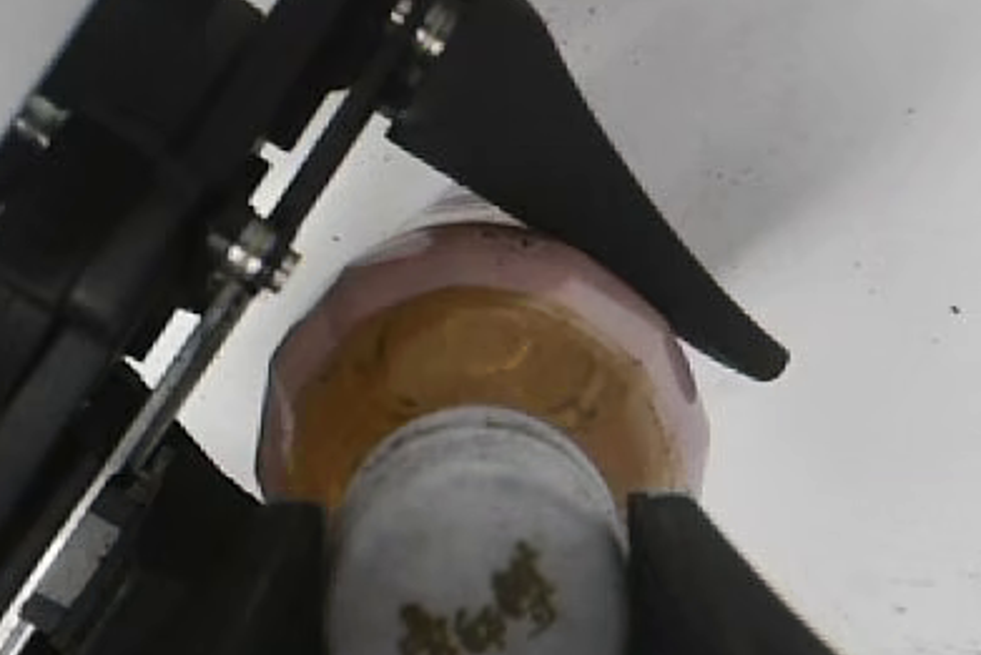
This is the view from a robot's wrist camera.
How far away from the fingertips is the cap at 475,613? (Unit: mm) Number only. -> 15
